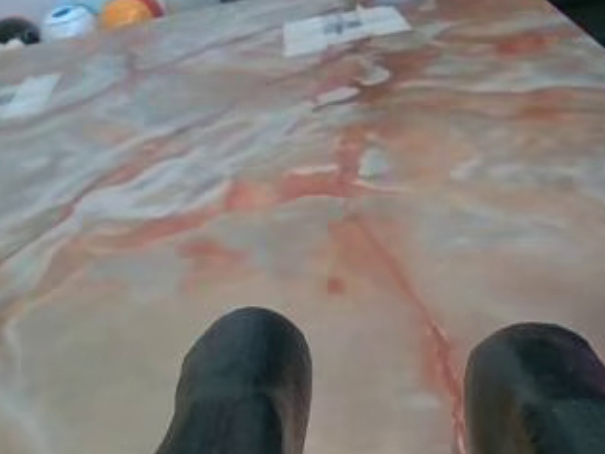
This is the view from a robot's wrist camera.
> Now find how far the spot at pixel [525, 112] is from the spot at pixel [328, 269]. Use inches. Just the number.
6.8
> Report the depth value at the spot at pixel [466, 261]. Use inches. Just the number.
11.9
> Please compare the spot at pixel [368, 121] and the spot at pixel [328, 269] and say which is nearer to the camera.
spot at pixel [328, 269]
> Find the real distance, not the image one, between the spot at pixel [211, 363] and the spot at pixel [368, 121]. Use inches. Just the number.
14.9
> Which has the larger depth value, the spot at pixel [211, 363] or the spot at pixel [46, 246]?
spot at pixel [46, 246]
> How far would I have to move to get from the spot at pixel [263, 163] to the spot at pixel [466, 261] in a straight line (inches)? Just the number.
6.5
